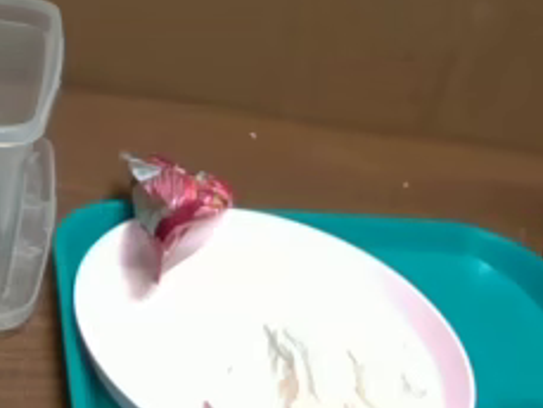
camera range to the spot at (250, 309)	16 inches.
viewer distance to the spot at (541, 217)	24 inches.
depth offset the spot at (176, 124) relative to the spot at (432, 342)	7 inches.
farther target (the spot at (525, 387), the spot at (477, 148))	The spot at (477, 148).
